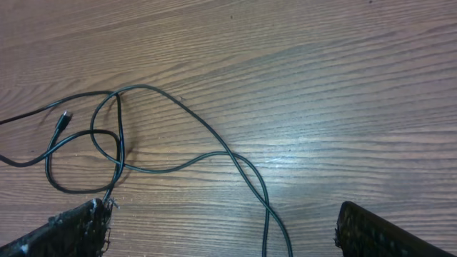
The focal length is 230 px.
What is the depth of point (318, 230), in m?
0.243
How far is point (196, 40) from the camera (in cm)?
33.5
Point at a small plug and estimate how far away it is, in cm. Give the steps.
Position in the image: (66, 118)
Endpoints: (59, 129), (69, 112)
Span in the image = sqrt((69 - 59)^2 + (129 - 112)^2) = 20 px
True span: about 3.0 cm
Depth = focal length * true span / span in the image = 230 * 3.0 / 20 = 34.5 cm
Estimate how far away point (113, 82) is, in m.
0.353
